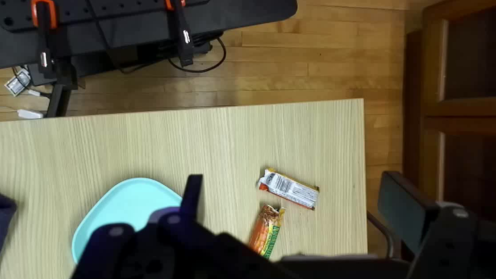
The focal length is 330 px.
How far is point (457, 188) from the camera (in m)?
1.262
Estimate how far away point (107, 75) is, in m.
1.181
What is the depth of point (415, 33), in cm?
142.8
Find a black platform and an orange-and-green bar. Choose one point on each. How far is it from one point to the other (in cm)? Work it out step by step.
Black platform: pixel (120, 18), depth ≈ 49.7 cm
Orange-and-green bar: pixel (264, 233), depth ≈ 58.9 cm
Offset in the image plane ≈ 42.0 cm
Depth offset = 58.9 - 49.7 = 9.2 cm
Total distance = sqrt(offset in the image plane^2 + depth offset^2) = sqrt(42.0^2 + 9.2^2) = 43.0 cm
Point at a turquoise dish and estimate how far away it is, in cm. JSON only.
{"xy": [120, 210], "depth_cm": 54.3}
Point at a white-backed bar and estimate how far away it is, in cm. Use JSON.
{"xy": [290, 189], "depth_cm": 59.4}
